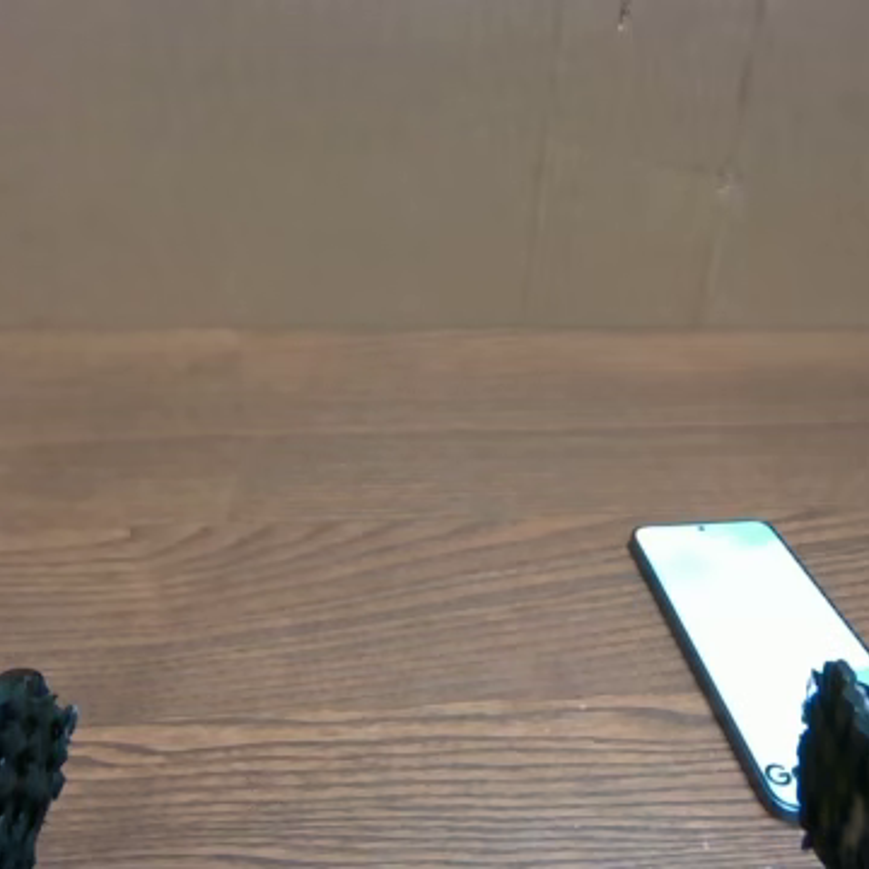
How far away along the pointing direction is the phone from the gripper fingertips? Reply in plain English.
The fingertips would draw even with the phone after a forward move of 7.8 in.
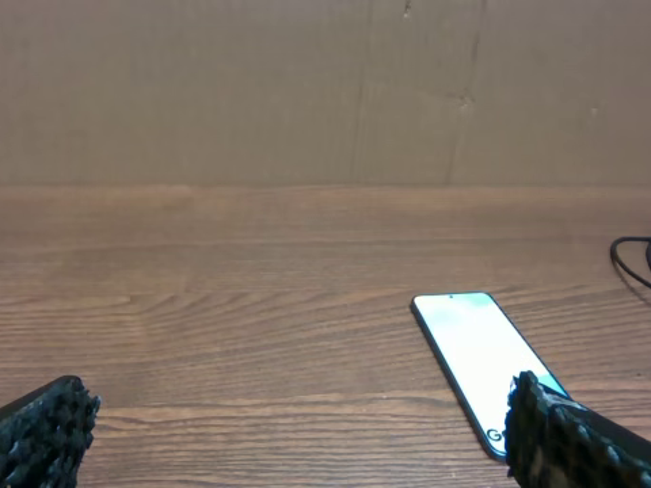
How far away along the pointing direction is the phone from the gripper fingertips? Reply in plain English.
The fingertips would draw even with the phone after a forward move of 7.8 in.
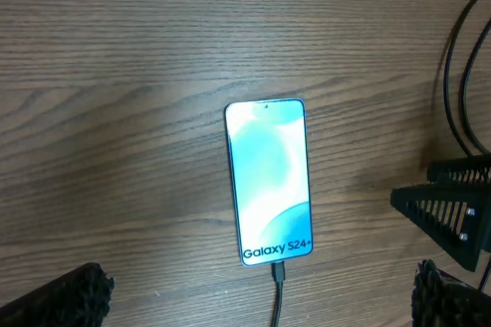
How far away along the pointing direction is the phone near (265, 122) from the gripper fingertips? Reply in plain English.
The fingertips would draw even with the phone after a forward move of 8.5 in.
